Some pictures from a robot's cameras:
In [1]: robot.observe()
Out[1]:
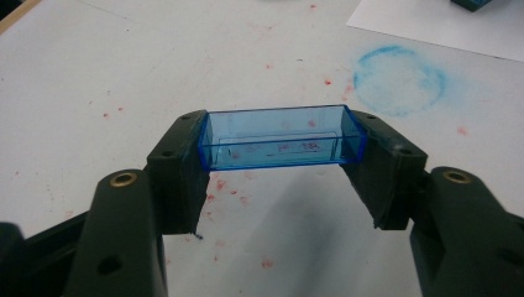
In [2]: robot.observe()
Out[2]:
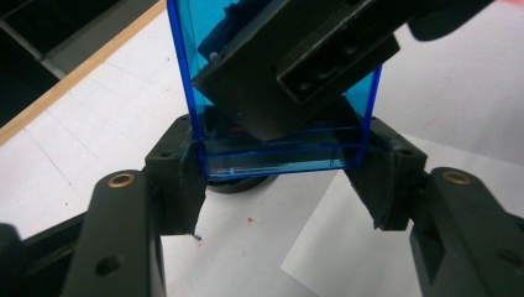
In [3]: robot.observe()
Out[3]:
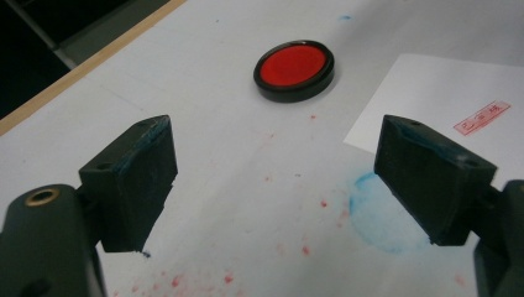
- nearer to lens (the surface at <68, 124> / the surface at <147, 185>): The surface at <147, 185>
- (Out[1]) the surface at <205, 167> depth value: 0.087 metres
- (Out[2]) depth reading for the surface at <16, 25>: 1.164 metres
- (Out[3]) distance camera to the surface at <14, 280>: 0.046 metres
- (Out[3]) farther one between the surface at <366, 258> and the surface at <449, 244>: The surface at <366, 258>
